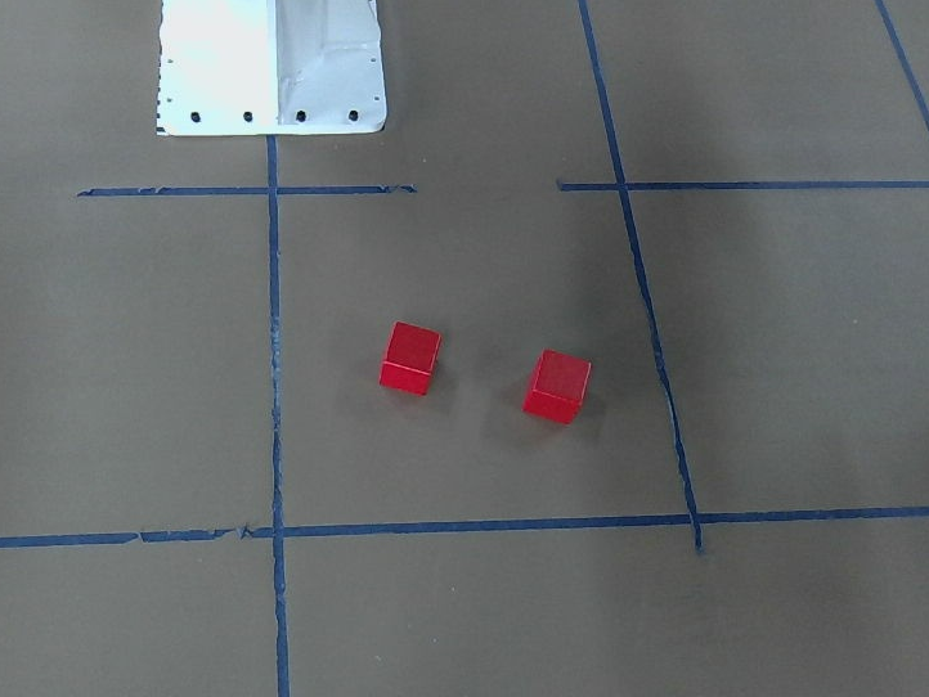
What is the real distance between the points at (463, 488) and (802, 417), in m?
0.367
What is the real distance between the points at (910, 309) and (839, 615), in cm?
37.4
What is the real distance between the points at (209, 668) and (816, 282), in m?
0.764
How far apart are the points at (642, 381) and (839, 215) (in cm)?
33.6
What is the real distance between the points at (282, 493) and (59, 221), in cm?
39.9
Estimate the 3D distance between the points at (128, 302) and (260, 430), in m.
0.203
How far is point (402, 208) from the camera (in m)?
0.997
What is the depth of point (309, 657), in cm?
78.7
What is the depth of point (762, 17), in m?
1.142
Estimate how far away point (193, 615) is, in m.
0.801
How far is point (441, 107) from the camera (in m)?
1.059
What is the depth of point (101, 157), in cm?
100.6
